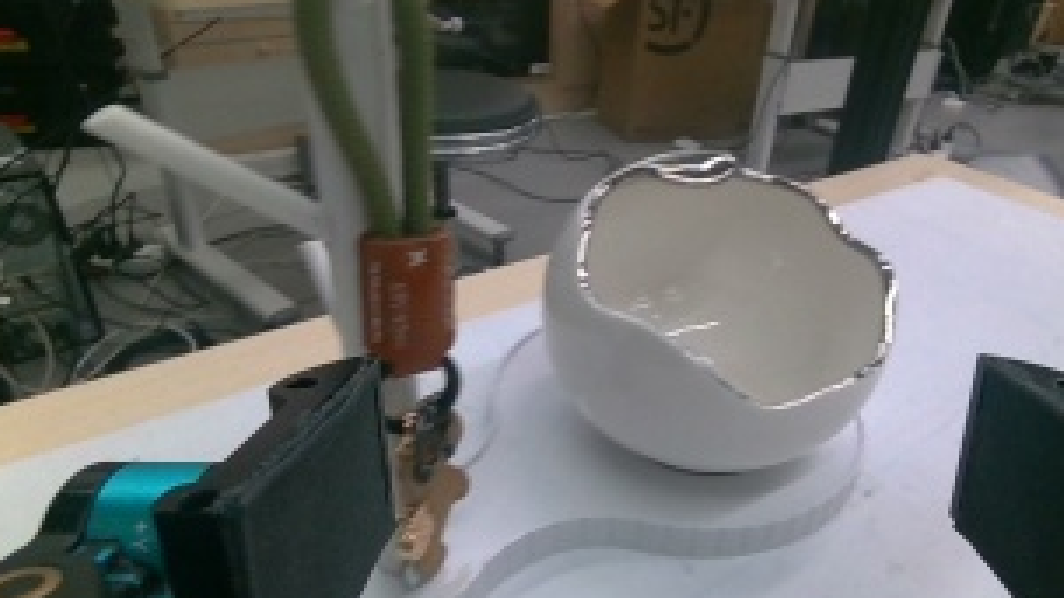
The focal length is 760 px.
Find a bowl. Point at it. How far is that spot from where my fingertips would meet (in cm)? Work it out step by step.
Where the fingertips would meet: at (670, 442), depth ≈ 11.4 cm
Bowl: at (715, 288), depth ≈ 35.7 cm
Forward = object depth − fingertip depth = 35.7 − 11.4 = 24.3 cm
Right of the fingertips ≈ 4.2 cm
Down from the fingertips ≈ -5.6 cm
Straight-line distance = √(forward² + right² + down²) = √(24.3² + 4.2² + (-5.6)²) = 25.3 cm
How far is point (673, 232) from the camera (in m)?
0.336
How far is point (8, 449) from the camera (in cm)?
32.3
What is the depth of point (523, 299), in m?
0.450
